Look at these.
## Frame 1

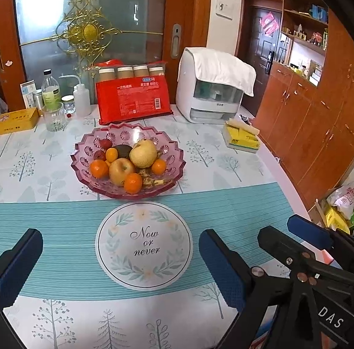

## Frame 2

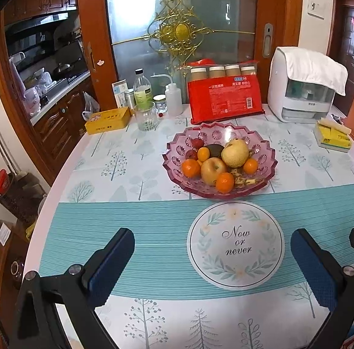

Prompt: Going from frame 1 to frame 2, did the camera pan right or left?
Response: left

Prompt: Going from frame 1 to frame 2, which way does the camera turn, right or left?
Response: left

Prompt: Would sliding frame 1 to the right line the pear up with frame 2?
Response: yes

